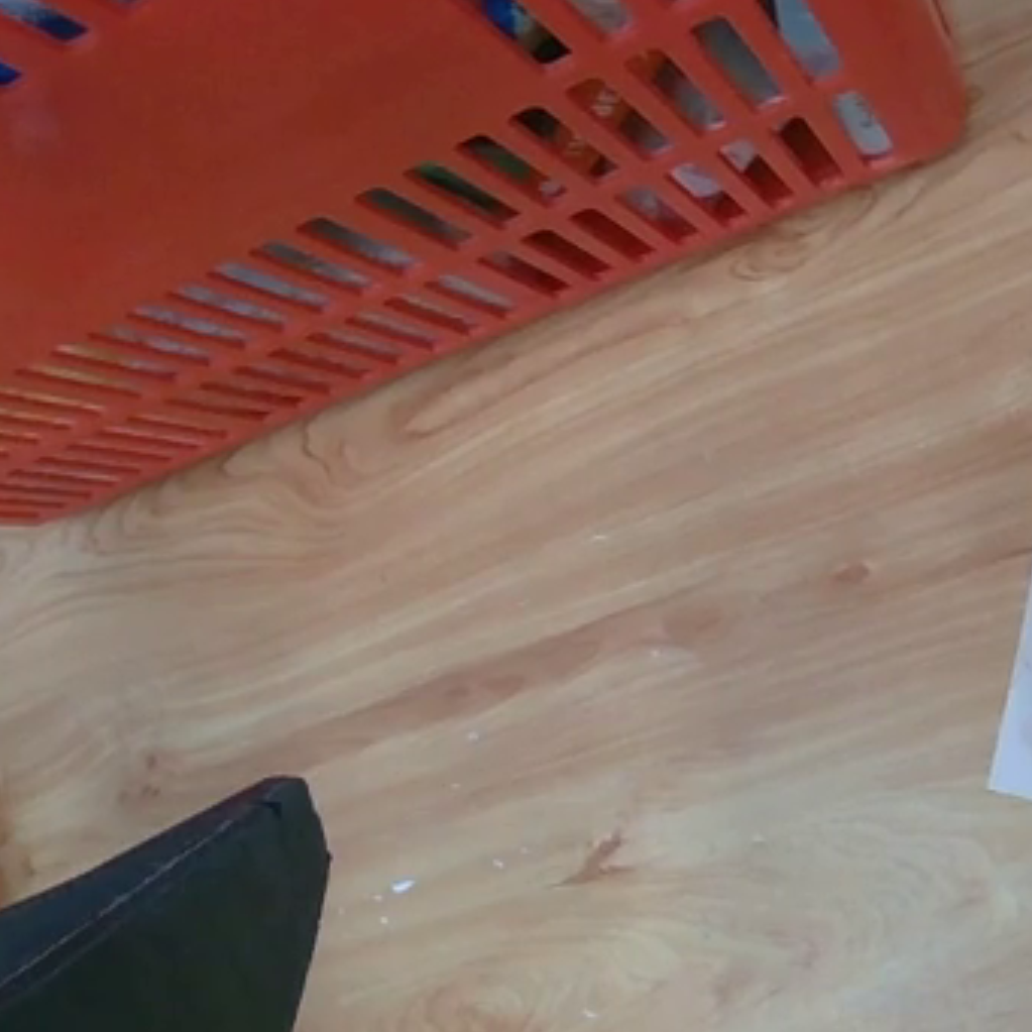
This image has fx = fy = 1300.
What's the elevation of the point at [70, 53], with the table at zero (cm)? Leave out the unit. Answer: 18.7
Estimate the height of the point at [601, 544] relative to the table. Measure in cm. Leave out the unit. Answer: 0.0
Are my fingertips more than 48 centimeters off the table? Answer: no
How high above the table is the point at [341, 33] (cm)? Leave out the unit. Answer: 15.7
